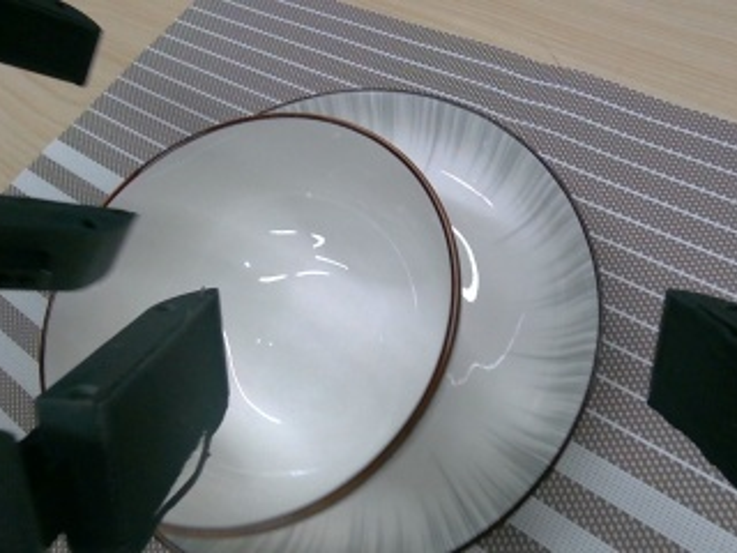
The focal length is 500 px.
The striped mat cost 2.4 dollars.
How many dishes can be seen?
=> There are two dishes in view.
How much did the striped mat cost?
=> The striped mat cost 2.4 dollars.
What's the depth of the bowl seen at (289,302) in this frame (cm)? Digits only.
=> 20.5
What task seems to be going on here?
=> The gripper seems to be stacking or unstacking dishes.
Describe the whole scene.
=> A white bowl with a brown rim rests partly on a larger plate with grey streaks and a dark rim. They sit on a striped grey-brown and white mat on a light wooden table. Dark gripper parts reach in from the left and right edges.
